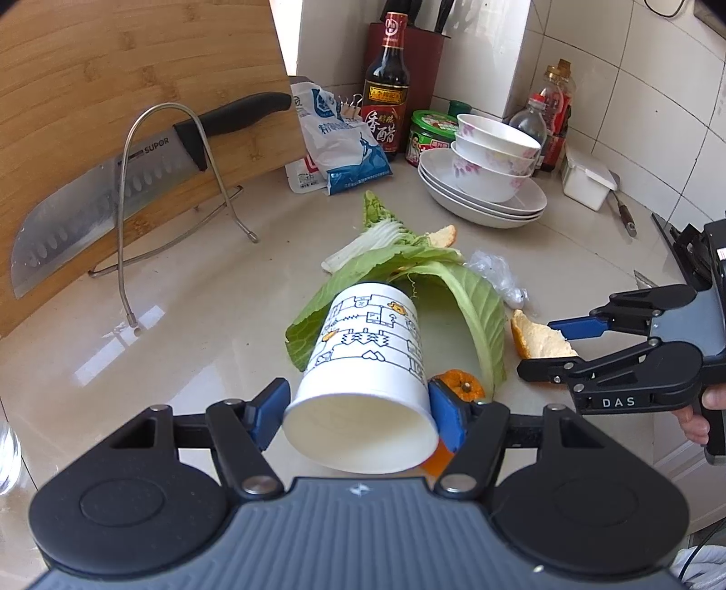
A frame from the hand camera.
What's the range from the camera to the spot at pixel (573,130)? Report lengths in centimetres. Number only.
72.6
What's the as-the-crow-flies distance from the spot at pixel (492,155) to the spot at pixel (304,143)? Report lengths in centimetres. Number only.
21.3
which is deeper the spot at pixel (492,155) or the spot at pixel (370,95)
spot at pixel (370,95)
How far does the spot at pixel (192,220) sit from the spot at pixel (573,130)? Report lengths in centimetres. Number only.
97.5
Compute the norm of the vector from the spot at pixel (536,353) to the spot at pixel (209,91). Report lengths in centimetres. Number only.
35.8
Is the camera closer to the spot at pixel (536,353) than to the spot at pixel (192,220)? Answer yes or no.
Yes.
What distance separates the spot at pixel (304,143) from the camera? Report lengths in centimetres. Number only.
34.9
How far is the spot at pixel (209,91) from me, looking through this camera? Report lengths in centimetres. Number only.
23.7
